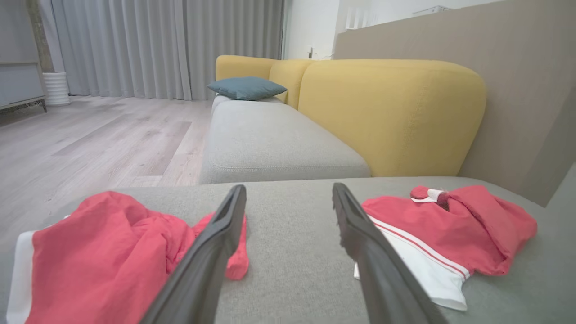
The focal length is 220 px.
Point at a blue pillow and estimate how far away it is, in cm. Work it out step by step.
Pixel: (249, 88)
Endpoints: (209, 88), (286, 88)
Size in the image = 286 - 209 = 77 px
Real size: about 62.3 cm
Depth = focal length * real size / size in the image = 220 * 62.3 / 77 = 178.0 cm
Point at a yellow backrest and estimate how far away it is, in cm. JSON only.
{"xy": [398, 107], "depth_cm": 69.4}
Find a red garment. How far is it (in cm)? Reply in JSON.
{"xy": [109, 253], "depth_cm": 22.6}
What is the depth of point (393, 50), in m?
1.143
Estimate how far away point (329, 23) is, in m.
1.830
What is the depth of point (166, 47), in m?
3.071
